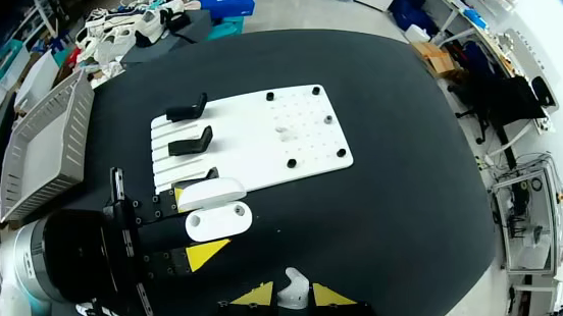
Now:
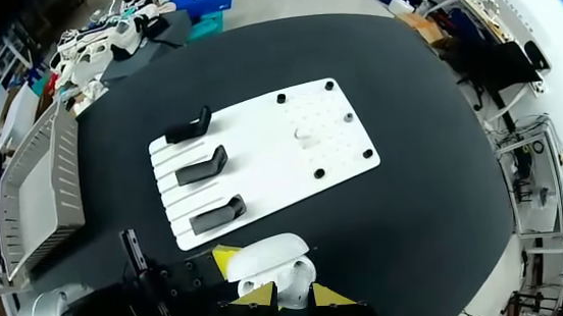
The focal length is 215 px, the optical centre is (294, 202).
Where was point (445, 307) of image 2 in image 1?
out of view
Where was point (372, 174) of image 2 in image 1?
[344, 173]
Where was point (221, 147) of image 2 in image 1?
[209, 127]
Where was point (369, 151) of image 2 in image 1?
[343, 150]
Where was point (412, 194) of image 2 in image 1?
[383, 198]
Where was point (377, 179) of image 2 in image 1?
[349, 178]
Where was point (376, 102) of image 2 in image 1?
[360, 111]
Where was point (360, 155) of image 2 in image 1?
[334, 153]
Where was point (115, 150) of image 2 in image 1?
[123, 121]
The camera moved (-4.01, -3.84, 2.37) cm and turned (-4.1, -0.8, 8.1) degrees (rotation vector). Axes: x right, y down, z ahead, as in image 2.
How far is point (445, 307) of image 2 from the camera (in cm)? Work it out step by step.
In image 1: out of view, so can't triangulate
Depth ~ 29.5 cm
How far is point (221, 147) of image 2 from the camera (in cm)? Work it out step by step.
In image 1: (209, 127)
Lens distortion: too large to triangulate
Depth ~ 22.4 cm
